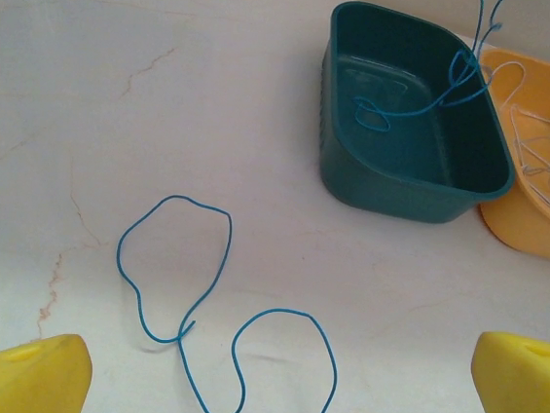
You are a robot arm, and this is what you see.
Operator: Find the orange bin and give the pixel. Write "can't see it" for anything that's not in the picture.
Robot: column 528, row 240
